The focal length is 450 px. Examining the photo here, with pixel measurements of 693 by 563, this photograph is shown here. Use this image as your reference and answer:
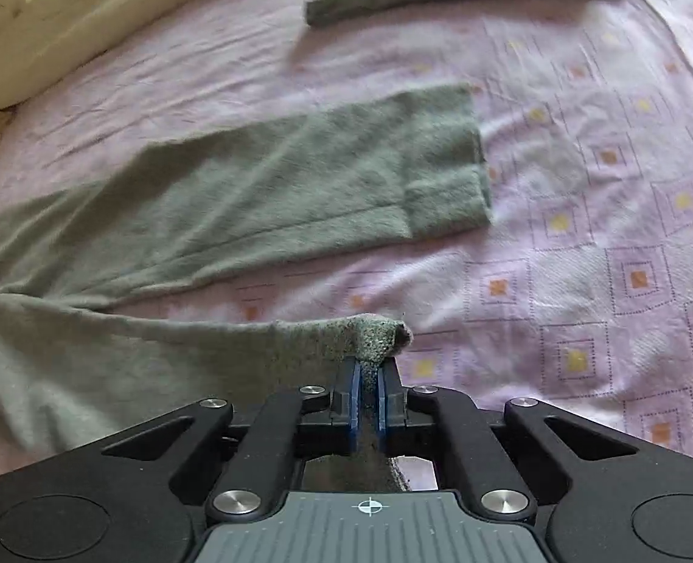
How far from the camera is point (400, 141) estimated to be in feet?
1.022

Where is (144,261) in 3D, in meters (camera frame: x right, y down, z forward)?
(-0.175, -0.016, 0.364)

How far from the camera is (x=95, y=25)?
739 mm

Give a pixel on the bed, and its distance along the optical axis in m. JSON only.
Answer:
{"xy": [647, 162], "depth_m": 0.230}

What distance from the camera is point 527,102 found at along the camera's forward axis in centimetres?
28.5

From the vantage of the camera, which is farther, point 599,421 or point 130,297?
point 130,297

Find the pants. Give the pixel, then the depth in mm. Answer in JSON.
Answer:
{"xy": [228, 205], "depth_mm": 346}

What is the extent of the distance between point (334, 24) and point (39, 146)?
0.600 m

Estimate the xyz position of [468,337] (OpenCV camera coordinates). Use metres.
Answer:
(0.064, 0.029, 0.231)

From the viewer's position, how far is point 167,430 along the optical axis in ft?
0.266

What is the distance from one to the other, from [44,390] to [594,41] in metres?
0.567

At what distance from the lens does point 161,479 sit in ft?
0.205

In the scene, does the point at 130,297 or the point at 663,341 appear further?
the point at 130,297

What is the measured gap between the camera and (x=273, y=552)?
0.049m

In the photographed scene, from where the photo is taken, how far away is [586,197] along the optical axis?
24.0 centimetres

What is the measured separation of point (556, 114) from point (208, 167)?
293 mm

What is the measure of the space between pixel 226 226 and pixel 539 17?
0.322 meters

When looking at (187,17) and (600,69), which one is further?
(187,17)

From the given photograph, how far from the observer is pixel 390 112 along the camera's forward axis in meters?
0.330
